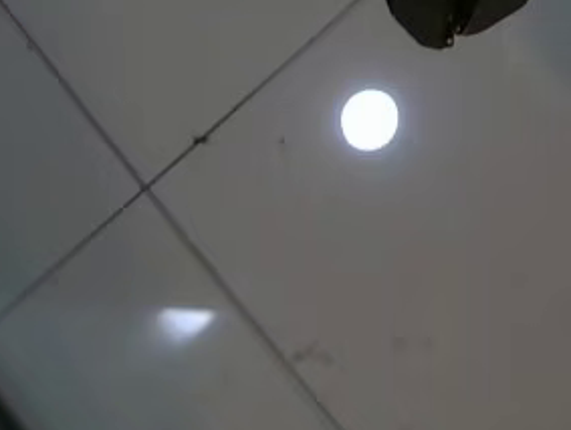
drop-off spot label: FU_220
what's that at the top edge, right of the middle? it's a dark piece that looks like the tip of the gripper.
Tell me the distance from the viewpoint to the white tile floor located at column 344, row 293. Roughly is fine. The distance between the camera and the white tile floor located at column 344, row 293 comes out to 64 centimetres.
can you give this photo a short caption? pale tiles with bright glare spots
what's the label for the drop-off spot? the drop-off spot is labeled FU_220.
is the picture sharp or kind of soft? it's kind of soft and a bit blurry.
